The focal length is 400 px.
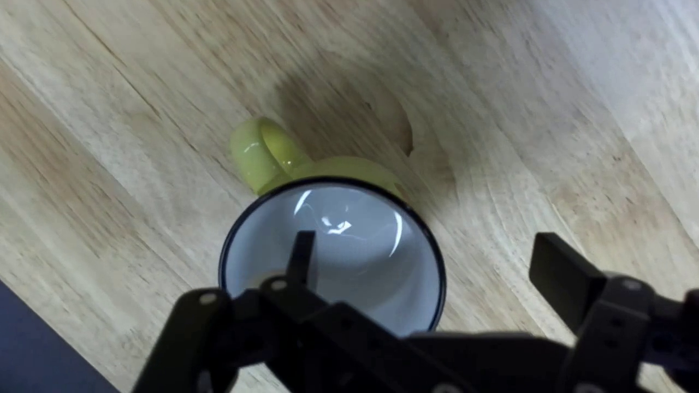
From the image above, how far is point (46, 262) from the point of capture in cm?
27.4

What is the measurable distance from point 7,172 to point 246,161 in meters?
0.193

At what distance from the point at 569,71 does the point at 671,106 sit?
59 mm

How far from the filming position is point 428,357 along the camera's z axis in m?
0.078

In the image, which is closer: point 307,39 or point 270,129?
point 270,129

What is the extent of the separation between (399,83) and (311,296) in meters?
0.152

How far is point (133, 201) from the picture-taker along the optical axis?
25.7 centimetres

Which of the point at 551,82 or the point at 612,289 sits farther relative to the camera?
the point at 551,82

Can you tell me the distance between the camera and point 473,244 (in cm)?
24.7

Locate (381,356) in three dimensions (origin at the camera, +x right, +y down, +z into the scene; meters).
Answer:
(0.006, 0.032, 0.080)

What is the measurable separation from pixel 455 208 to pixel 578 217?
7.2 cm

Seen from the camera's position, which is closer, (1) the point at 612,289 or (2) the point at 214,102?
(1) the point at 612,289

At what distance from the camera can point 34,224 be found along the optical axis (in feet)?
0.875

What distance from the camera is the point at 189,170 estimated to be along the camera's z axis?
0.248 m

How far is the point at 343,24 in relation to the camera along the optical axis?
0.719 ft

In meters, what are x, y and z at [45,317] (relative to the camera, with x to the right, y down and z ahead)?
(-0.219, 0.085, 0.287)

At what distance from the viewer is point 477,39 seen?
216 mm

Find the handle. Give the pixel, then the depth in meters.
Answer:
[256, 155], 0.175 meters
